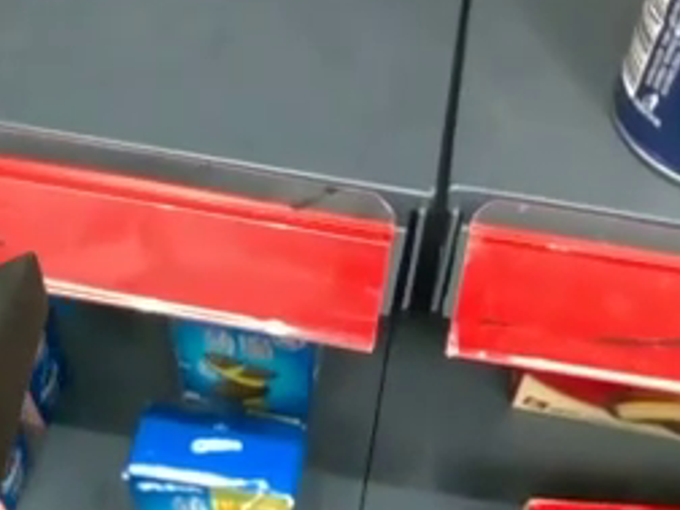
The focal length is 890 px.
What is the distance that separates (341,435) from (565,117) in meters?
0.401

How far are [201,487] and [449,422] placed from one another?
8.63 inches

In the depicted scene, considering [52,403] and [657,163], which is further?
[52,403]

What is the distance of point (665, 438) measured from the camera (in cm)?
62.5

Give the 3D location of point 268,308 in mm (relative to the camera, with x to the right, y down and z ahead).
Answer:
(-20, 15, 247)

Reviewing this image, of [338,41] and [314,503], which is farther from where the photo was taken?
[314,503]

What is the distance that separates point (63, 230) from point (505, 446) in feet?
1.445

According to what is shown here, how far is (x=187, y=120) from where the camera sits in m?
0.249

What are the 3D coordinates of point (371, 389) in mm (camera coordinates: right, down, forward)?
(22, 98, 637)

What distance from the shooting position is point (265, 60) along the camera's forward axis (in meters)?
0.265

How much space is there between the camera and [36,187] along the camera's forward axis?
241 mm

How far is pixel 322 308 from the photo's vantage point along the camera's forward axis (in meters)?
0.245

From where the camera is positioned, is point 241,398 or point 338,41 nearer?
point 338,41

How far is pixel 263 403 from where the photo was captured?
582 mm

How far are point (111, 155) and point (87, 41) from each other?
0.149ft

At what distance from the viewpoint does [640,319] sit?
0.234 metres

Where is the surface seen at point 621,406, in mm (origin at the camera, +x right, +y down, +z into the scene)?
(195, 105, 612)

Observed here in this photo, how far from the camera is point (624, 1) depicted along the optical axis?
0.286 m

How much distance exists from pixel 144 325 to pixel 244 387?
0.362 feet

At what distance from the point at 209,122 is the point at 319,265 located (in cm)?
5.1

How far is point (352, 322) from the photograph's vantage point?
245 mm
